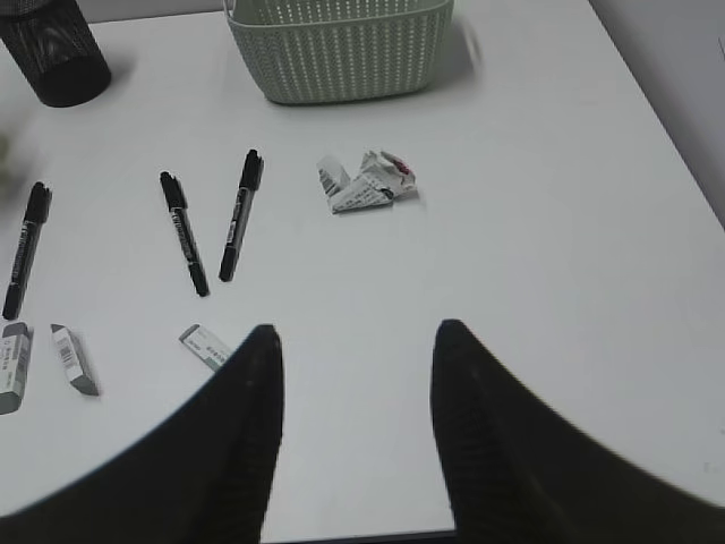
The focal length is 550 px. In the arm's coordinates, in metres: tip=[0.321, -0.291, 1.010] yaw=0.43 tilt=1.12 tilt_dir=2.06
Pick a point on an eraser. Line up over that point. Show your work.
Eraser: at (210, 348)
Spot straight below the gripper: below the image
Error right in the image ≈ -0.120 m
Error up in the image ≈ 0.128 m
Image right, in the arm's axes = (cos(yaw), sin(yaw)) = (cos(0.43), sin(0.43)) = (0.909, 0.417)
Image up, in the arm's axes = (-sin(yaw), cos(yaw)) = (-0.417, 0.909)
Move = error right × image right + error up × image up = -0.120 × (0.909, 0.417) + 0.128 × (-0.417, 0.909) = (-0.162, 0.066) m
Target = tip + move = (0.321, -0.291) + (-0.162, 0.066) = (0.159, -0.225) m
Length of the move = √((-0.162)² + 0.066²) = 0.175 m
Already lined up (within 0.02 m)? 0.175 ≥ 0.02, so no
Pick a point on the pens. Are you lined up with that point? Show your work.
Pens: at (184, 234)
Spot straight below the gripper: below the image
Error right in the image ≈ -0.157 m
Error up in the image ≈ 0.231 m
Image right, in the arm's axes = (cos(yaw), sin(yaw)) = (cos(0.43), sin(0.43)) = (0.909, 0.417)
Image up, in the arm's axes = (-sin(yaw), cos(yaw)) = (-0.417, 0.909)
Move = error right × image right + error up × image up = -0.157 × (0.909, 0.417) + 0.231 × (-0.417, 0.909) = (-0.239, 0.145) m
Target = tip + move = (0.321, -0.291) + (-0.239, 0.145) = (0.082, -0.146) m
Length of the move = √((-0.239)² + 0.145²) = 0.280 m
Lined up (within 0.02 m)? 0.280 ≥ 0.02, so no
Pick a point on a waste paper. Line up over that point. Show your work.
Waste paper: at (365, 181)
Spot straight below the gripper: below the image
Error right in the image ≈ -0.014 m
Error up in the image ≈ 0.263 m
Image right, in the arm's axes = (cos(yaw), sin(yaw)) = (cos(0.43), sin(0.43)) = (0.909, 0.417)
Image up, in the arm's axes = (-sin(yaw), cos(yaw)) = (-0.417, 0.909)
Move = error right × image right + error up × image up = -0.014 × (0.909, 0.417) + 0.263 × (-0.417, 0.909) = (-0.122, 0.233) m
Target = tip + move = (0.321, -0.291) + (-0.122, 0.233) = (0.199, -0.058) m
Length of the move = √((-0.122)² + 0.233²) = 0.263 m
Already lined up (within 0.02 m)? 0.263 ≥ 0.02, so no
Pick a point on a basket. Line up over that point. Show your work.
Basket: at (341, 51)
Spot straight below the gripper: below the image
Error right in the image ≈ -0.027 m
Error up in the image ≈ 0.378 m
Image right, in the arm's axes = (cos(yaw), sin(yaw)) = (cos(0.43), sin(0.43)) = (0.909, 0.417)
Image up, in the arm's axes = (-sin(yaw), cos(yaw)) = (-0.417, 0.909)
Move = error right × image right + error up × image up = -0.027 × (0.909, 0.417) + 0.378 × (-0.417, 0.909) = (-0.182, 0.332) m
Target = tip + move = (0.321, -0.291) + (-0.182, 0.332) = (0.139, 0.041) m
Length of the move = √((-0.182)² + 0.332²) = 0.379 m
Already lined up (within 0.02 m)? 0.379 ≥ 0.02, so no
